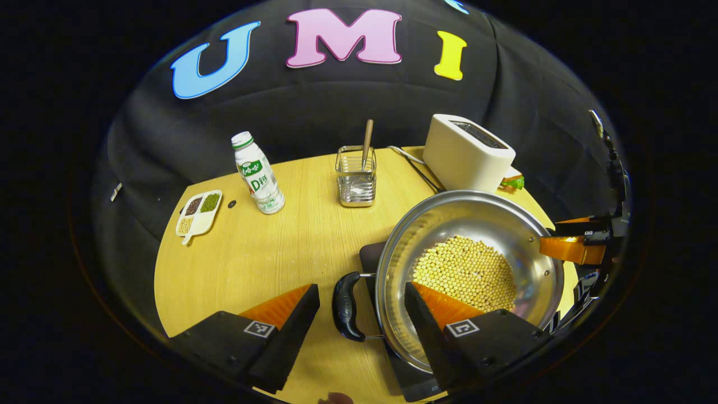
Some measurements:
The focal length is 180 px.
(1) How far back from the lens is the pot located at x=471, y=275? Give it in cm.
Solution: 19.8 cm
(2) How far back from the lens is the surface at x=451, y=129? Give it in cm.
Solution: 32.3 cm
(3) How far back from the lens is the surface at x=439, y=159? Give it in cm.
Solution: 40.1 cm
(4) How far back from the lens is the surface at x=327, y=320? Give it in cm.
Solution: 21.8 cm
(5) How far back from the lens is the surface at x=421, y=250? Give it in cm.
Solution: 22.3 cm
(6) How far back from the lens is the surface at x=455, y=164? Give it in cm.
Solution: 34.4 cm
